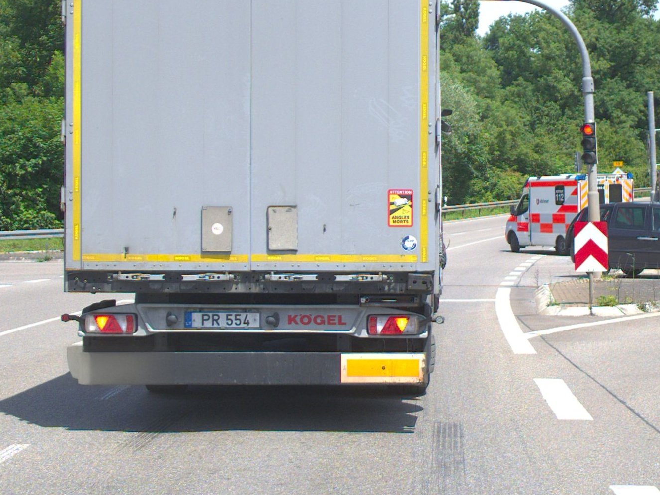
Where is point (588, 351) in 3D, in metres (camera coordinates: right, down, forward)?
(2.89, 1.15, 18.97)

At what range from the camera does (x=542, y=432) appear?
11822 millimetres

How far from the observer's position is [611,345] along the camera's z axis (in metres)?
19.7

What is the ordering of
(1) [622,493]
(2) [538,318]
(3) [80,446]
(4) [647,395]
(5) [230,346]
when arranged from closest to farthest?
1. (1) [622,493]
2. (3) [80,446]
3. (5) [230,346]
4. (4) [647,395]
5. (2) [538,318]

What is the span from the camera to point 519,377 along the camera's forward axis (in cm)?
1568

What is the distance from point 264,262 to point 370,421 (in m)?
1.33

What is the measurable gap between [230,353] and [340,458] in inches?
73.4

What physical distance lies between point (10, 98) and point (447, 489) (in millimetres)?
58983

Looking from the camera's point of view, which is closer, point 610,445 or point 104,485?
point 104,485

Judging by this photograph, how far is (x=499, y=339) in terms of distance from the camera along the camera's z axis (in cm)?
2048

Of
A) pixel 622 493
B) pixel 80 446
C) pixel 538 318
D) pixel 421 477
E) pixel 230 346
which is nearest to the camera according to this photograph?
pixel 622 493

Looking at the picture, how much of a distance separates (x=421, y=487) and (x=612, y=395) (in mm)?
4949

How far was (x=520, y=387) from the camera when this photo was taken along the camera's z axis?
14761 millimetres

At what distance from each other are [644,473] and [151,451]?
319 centimetres

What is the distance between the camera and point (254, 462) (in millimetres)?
10580

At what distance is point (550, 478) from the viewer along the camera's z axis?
9.78 metres

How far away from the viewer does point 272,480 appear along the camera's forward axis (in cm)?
973

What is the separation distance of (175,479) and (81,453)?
1.28 metres

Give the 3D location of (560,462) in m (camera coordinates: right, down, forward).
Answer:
(1.42, 1.32, 10.50)

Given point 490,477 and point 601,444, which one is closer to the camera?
point 490,477

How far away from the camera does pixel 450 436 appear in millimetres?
11657

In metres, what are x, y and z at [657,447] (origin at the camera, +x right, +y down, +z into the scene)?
(2.15, 1.30, 11.16)

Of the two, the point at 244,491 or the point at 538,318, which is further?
the point at 538,318
